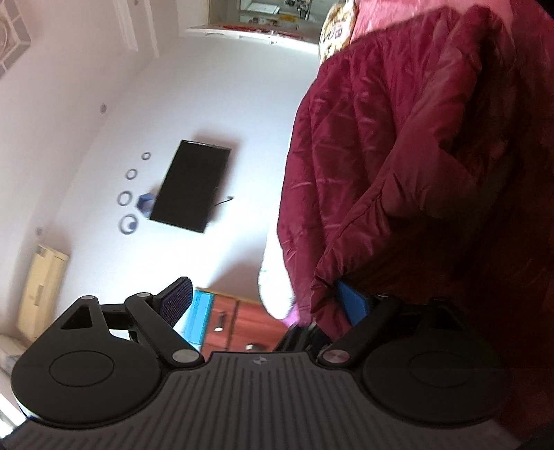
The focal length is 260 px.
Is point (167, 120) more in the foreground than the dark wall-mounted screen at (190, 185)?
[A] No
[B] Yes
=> [A] No
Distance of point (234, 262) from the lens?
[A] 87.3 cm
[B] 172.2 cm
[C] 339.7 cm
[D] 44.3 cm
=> [B] 172.2 cm
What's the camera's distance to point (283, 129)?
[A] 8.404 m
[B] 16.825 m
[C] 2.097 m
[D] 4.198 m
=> [C] 2.097 m
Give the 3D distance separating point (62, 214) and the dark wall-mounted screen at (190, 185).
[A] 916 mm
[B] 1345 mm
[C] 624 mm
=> [B] 1345 mm
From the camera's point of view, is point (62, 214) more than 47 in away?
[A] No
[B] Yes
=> [B] Yes
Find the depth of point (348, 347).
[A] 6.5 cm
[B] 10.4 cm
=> [A] 6.5 cm
